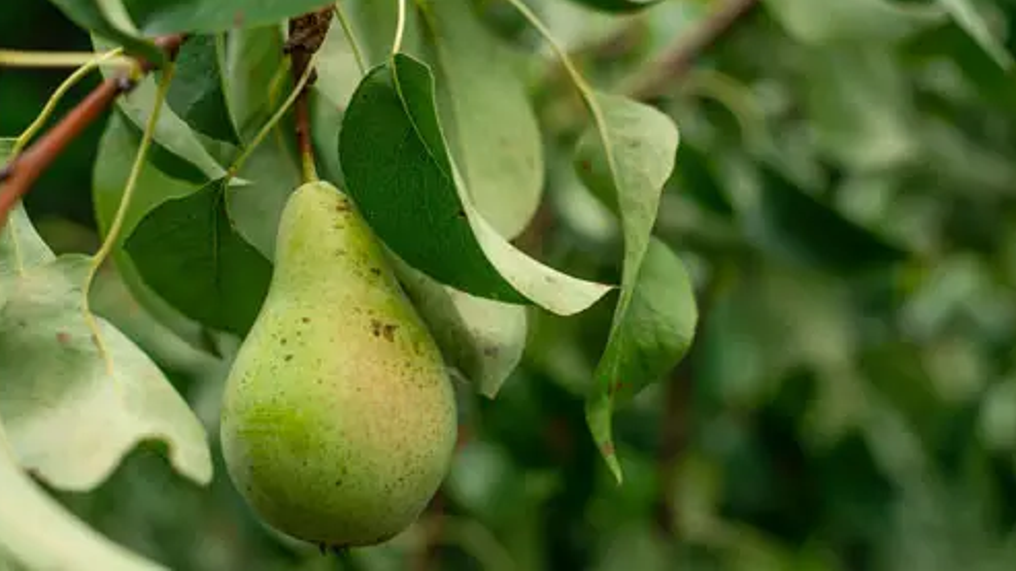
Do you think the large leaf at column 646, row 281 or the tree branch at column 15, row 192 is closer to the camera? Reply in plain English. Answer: Should be the tree branch.
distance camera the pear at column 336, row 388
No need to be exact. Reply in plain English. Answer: Around 62 centimetres.
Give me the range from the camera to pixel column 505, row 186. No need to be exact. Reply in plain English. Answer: It's roughly 75 centimetres from the lens.
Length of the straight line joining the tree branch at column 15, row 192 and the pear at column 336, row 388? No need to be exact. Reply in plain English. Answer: About 9 centimetres.
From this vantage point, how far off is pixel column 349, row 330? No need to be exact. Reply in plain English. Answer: Roughly 64 centimetres.
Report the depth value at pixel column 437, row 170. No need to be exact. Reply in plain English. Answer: 64 centimetres, roughly.
